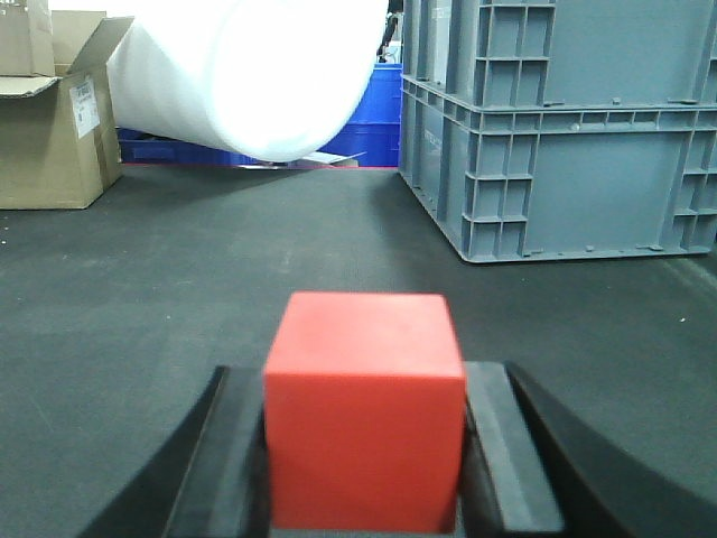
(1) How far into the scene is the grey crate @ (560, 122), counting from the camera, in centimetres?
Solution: It's roughly 80.9 centimetres from the lens.
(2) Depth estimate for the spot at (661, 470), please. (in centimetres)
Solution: It's roughly 48.3 centimetres from the lens.
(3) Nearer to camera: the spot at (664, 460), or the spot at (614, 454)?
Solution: the spot at (614, 454)
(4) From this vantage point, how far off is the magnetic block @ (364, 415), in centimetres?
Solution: 8.8 centimetres.
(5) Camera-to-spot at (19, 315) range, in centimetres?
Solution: It's 71.9 centimetres away.
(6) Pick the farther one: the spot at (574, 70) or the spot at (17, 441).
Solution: The spot at (574, 70) is more distant.
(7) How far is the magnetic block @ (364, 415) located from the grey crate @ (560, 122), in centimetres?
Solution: They're about 80.7 centimetres apart.
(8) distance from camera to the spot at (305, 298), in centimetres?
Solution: 10.9 centimetres.
